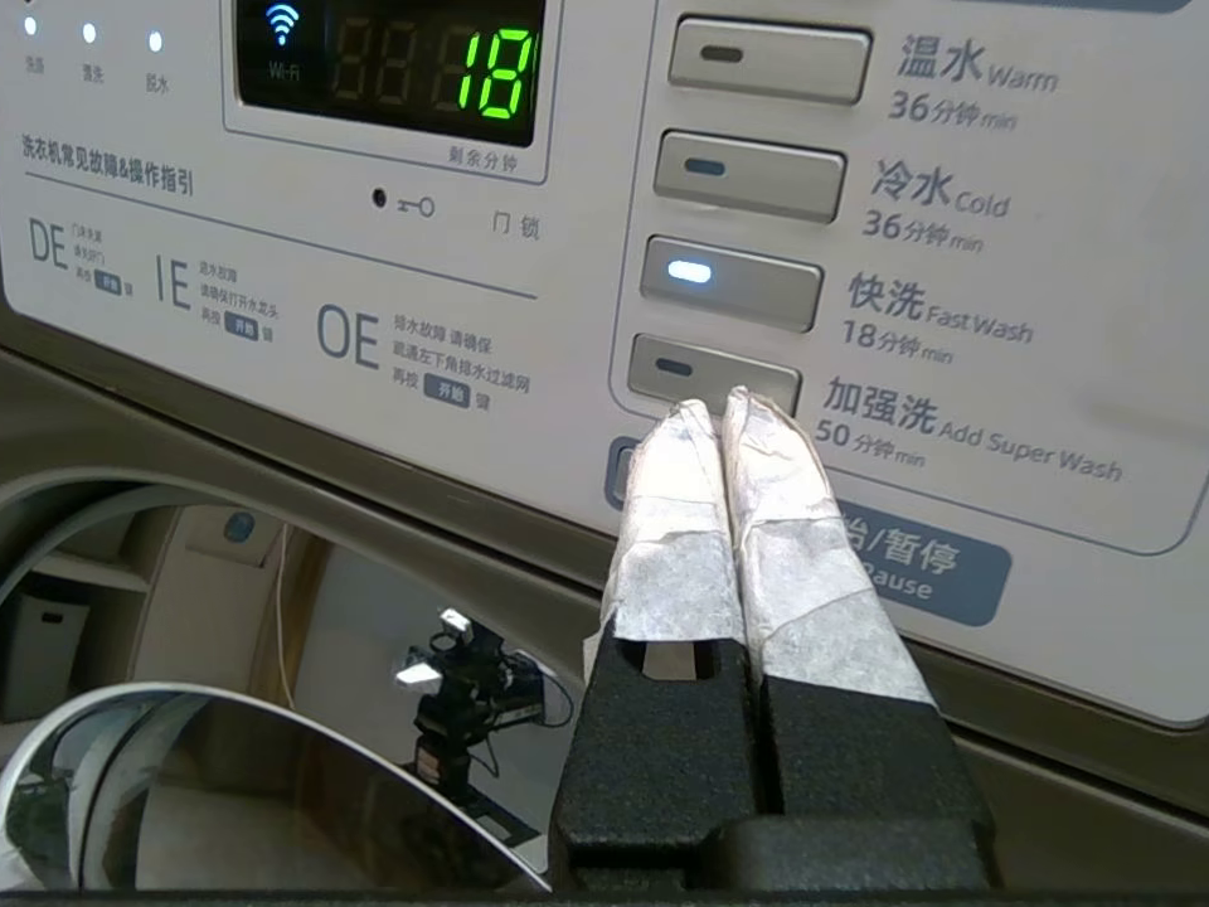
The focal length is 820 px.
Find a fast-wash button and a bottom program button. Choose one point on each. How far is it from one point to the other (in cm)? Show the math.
Fast-wash button: at (732, 280), depth: about 14.6 cm
Bottom program button: at (688, 368), depth: about 15.4 cm
Gap in the image plane: about 1.7 cm
Depth gap = 15.4 - 14.6 = 0.8 cm
Straight-line distance = sqrt(gap in the image plane^2 + depth gap^2) = sqrt(1.7^2 + 0.8^2) = 1.9 cm
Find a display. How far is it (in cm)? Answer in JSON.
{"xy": [496, 69], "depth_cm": 15.4}
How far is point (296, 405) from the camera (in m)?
0.199
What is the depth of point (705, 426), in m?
0.125
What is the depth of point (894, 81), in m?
0.128
